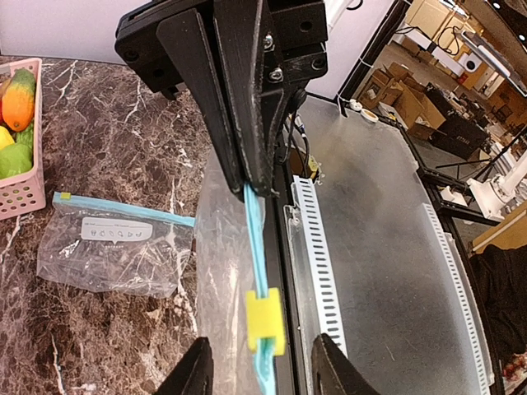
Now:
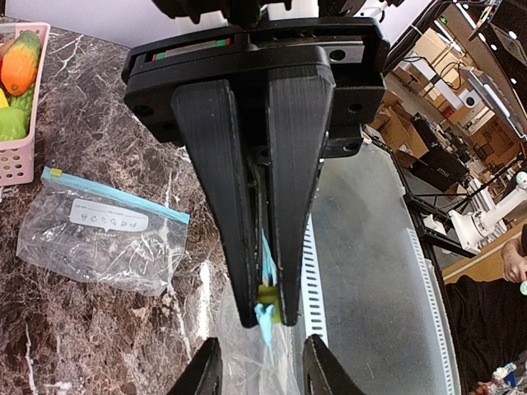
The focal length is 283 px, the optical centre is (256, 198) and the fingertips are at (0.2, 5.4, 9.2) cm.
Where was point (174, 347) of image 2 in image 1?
[188, 344]
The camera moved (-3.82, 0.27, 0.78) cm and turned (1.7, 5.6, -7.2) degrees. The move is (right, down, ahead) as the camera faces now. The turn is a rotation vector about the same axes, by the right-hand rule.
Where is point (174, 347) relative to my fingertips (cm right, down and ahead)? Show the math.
Match in image 1: (188, 344)
Lens distortion: large, but it mostly cancels out here
Corrected for the turn = (188, 344) rotated by (-1.7, -5.6, 7.2) degrees = (137, 348)
Parallax in x = 137 - 174 = -37 px
Pixels from centre = 137 - 256 = -119 px
Depth = (focal length * move right - pixels from centre * move ahead) / parallax = (283 * (-3.82) - (-119) * 0.78) / (-37) = (-1081.06 - (-92.82)) / (-37) = -988.24 / (-37) = 26.7 cm
Right of the camera: about -8.9 cm
Down from the camera: about 16.1 cm
From the fingertips = (right, down, depth) - fingertips = (-8.9, 16.1, 26.7) - (0.2, 5.4, 9.2) = (-9.1, 10.7, 17.5) cm
Between the fingers? no
